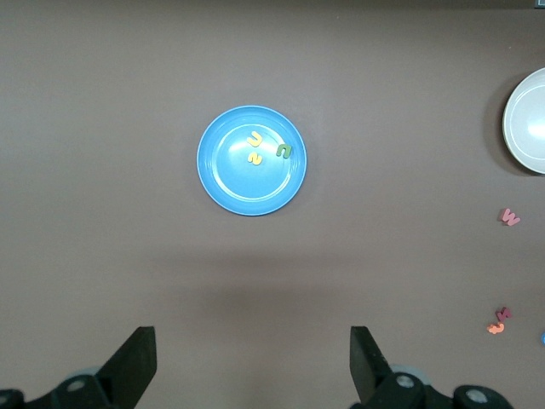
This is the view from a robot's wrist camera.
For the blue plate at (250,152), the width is 19.7 centimetres.
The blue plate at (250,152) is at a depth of 61.3 centimetres.
